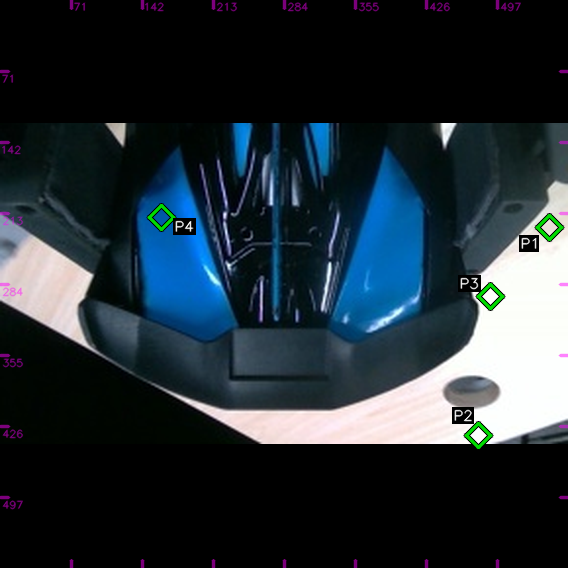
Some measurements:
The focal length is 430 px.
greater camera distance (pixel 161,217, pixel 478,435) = Pixel 478,435.
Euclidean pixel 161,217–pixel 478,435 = 432 millimeters.
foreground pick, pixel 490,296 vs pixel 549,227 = Pixel 549,227.
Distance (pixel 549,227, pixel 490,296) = 66 millimeters.
